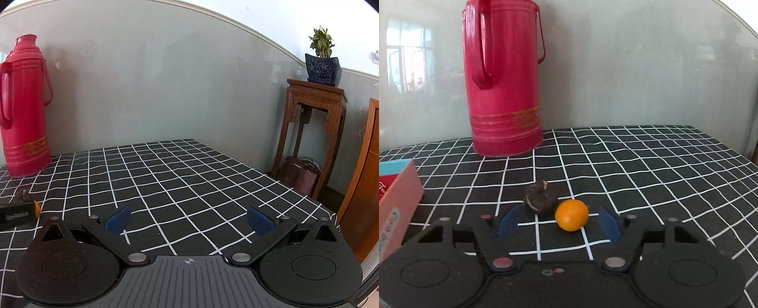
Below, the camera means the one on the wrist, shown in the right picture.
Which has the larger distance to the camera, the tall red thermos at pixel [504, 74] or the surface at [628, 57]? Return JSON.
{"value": "surface at [628, 57]"}
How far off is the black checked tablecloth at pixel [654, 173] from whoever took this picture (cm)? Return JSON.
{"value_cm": 27.7}
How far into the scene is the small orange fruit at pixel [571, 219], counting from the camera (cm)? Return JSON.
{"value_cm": 16.5}
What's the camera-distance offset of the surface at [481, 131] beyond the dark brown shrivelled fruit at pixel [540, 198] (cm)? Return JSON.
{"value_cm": 11.5}
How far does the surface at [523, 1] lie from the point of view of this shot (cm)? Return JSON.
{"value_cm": 23.3}
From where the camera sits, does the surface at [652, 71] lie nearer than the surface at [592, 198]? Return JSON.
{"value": false}
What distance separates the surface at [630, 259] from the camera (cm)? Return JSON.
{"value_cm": 5.9}
